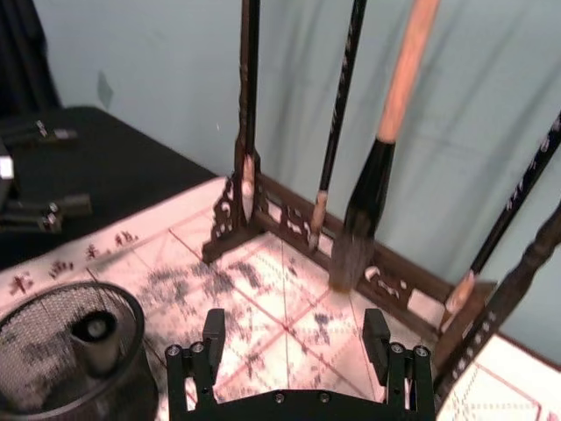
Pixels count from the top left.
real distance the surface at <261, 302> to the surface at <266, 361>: 3 inches.
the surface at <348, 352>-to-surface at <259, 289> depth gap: 2 inches.
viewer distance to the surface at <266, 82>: 16 inches.
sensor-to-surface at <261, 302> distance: 14 inches.
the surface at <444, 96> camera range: 12 inches.
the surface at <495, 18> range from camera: 10 inches.
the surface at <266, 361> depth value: 12 inches.
